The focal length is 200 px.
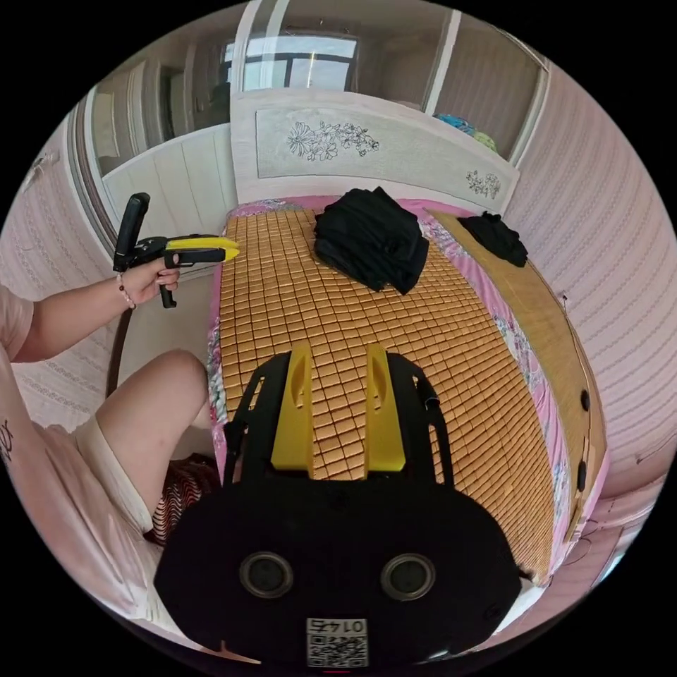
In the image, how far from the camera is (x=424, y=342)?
434mm

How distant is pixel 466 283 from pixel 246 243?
0.733 m

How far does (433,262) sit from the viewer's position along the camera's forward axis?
1.969 ft

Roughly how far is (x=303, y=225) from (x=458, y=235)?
72.8 centimetres

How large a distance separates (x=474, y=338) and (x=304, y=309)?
1.505ft

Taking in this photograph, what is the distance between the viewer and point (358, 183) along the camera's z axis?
73.0cm

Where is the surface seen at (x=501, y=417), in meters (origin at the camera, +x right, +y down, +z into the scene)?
(0.409, 0.181, 0.375)

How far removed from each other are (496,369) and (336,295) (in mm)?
476

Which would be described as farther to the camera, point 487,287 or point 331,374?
point 487,287

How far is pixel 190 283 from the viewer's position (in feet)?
3.499

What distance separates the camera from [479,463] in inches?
12.54

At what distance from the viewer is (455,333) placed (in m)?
0.466

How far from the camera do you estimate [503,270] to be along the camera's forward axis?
0.723 metres

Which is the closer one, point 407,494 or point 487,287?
point 407,494

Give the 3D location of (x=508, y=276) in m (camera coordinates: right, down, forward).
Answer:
(0.812, -0.324, 0.707)

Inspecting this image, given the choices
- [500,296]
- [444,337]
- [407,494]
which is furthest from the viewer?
[500,296]

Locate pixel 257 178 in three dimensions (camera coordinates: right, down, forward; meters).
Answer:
(-0.332, -0.682, 0.601)

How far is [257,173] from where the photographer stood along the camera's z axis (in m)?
0.585

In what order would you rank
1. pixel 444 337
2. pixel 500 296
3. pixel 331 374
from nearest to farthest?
pixel 331 374 < pixel 444 337 < pixel 500 296

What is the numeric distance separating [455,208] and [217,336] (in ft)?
4.560

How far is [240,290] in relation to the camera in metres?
0.430

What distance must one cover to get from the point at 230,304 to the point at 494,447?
69.7 centimetres

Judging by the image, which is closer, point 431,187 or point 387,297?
point 387,297
